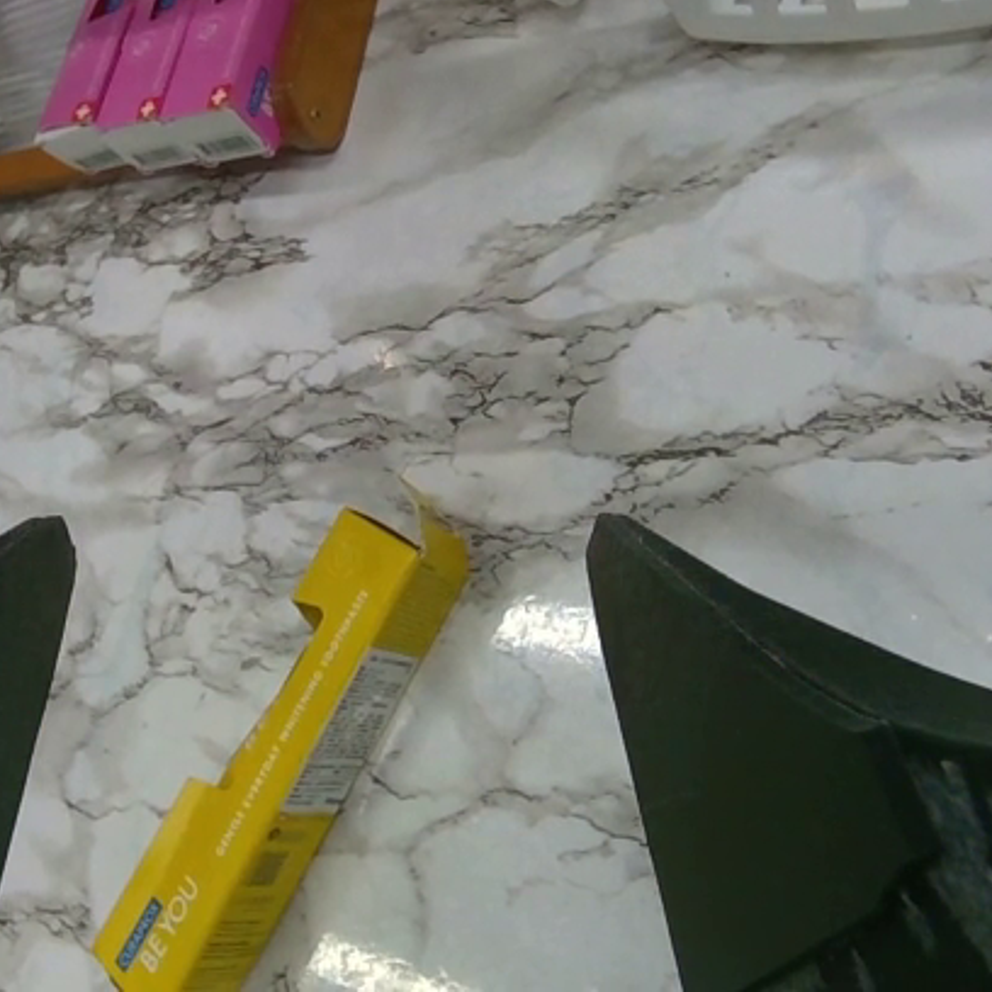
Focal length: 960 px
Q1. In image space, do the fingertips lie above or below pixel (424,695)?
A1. above

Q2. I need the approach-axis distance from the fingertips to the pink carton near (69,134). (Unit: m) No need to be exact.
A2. 0.28

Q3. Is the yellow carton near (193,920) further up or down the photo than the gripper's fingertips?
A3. down

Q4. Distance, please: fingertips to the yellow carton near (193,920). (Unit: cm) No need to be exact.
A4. 18

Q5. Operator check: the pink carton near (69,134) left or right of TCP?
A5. left

